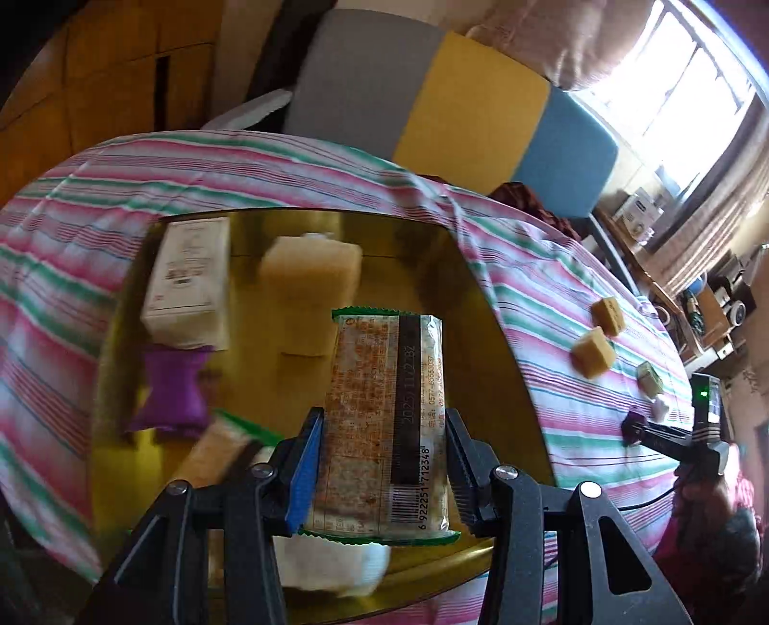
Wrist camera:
Prompt: Jaw opening for the long cracker pack at pixel 385,423 (cm)? Use a full sentence.
Response: The true width of the long cracker pack at pixel 385,423 is 4.5 centimeters.

Prompt: Which has more distance from the camera: the long cracker pack at pixel 385,423 or the purple packet at pixel 171,390? Use a full sentence.
Response: Looking at the purple packet at pixel 171,390 and the long cracker pack at pixel 385,423, the one further back is the purple packet.

Prompt: Of the two, the pale cake at pixel 313,274 and the gold tray at pixel 500,385, which one is farther back? Use a full sentence.
Response: Looking at the pale cake at pixel 313,274 and the gold tray at pixel 500,385, the one further back is the gold tray.

Prompt: What's the z-distance of the white box at pixel 190,284 from the camera (cm)? Use a full sentence.
Response: The white box at pixel 190,284 lies at roughly 16.1 centimeters from the camera.

